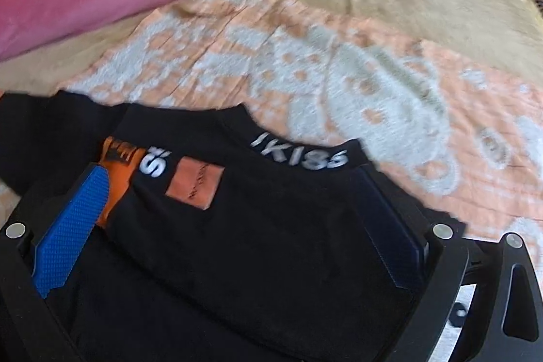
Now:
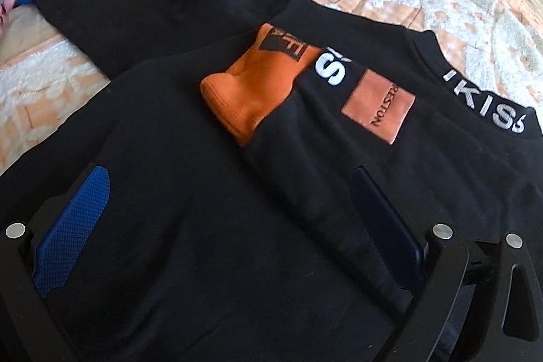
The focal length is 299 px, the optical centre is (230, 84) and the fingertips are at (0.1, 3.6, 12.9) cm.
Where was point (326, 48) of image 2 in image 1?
[149, 149]
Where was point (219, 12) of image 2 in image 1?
[78, 130]
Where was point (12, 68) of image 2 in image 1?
out of view
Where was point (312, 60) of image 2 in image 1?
[138, 162]
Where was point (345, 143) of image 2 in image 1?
[168, 217]
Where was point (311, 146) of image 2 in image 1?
[143, 224]
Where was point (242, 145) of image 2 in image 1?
[103, 229]
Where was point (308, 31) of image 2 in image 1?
[140, 134]
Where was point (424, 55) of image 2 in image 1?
[234, 128]
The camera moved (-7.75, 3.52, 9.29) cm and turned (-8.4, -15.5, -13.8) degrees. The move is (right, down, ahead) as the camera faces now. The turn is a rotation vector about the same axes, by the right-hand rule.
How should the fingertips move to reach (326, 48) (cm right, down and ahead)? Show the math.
Same point in image 1: (149, 149)
Lens distortion: too large to triangulate
Estimated depth ≈ 20.5 cm
Right of the camera ≈ 6.9 cm
Down from the camera ≈ -2.6 cm
Offset = (right, down, depth) − fingertips = (6.9, -2.6, 20.5) − (0.1, 3.6, 12.9) = (6.8, -6.2, 7.6) cm
Is that point where the fingertips would close? no
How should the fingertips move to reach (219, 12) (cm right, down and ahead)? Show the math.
Same point in image 1: (78, 130)
Lens distortion: too large to triangulate
Estimated depth ≈ 24.4 cm
Right of the camera ≈ -0.9 cm
Down from the camera ≈ -6.1 cm
Offset = (right, down, depth) − fingertips = (-0.9, -6.1, 24.4) − (0.1, 3.6, 12.9) = (-1.0, -9.7, 11.5) cm
Is that point where the fingertips would close? no
